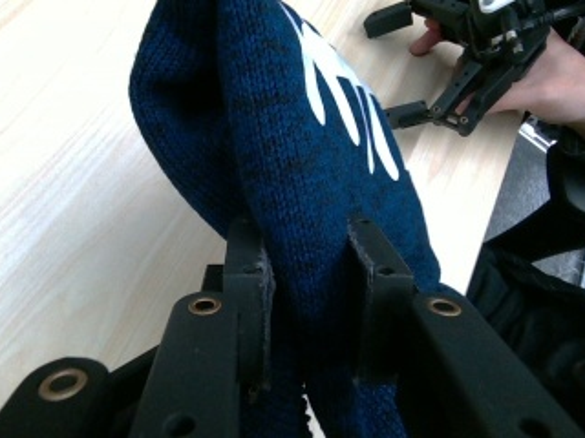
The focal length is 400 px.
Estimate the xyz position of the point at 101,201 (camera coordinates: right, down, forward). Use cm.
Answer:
(-12.7, -1.2, 25.5)

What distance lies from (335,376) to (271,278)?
2.7cm

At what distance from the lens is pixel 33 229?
0.779 feet

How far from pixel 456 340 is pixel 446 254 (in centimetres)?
29.1

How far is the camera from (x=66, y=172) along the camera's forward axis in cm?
25.2

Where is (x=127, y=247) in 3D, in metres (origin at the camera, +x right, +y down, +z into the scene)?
(-0.109, 0.019, 0.254)

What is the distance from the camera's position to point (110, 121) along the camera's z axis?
0.889 feet

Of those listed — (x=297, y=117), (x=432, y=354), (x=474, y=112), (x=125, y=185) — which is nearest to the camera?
(x=432, y=354)

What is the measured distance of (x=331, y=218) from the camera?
0.092m

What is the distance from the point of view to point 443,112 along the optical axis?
310mm

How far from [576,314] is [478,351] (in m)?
0.473

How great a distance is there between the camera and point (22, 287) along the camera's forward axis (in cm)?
22.7

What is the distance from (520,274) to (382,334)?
478mm

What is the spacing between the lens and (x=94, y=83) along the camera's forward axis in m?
0.274

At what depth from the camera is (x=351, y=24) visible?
14.63 inches

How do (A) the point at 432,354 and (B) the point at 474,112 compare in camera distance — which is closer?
(A) the point at 432,354

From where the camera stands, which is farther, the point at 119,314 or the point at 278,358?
the point at 119,314

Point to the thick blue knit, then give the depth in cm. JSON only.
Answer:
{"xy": [289, 117], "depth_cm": 8.9}
